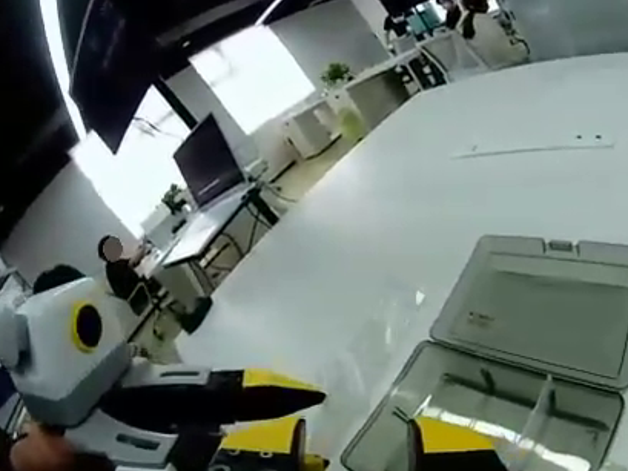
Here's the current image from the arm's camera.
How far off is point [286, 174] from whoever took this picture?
about 4.853 m

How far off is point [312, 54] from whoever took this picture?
about 4.886 m

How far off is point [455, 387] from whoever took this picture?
about 0.225 m

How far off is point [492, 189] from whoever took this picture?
about 0.404 m

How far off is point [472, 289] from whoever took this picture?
about 0.253 m

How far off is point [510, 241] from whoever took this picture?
about 0.253 m

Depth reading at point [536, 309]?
about 0.202 m

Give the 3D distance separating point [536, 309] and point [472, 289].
about 0.062 m

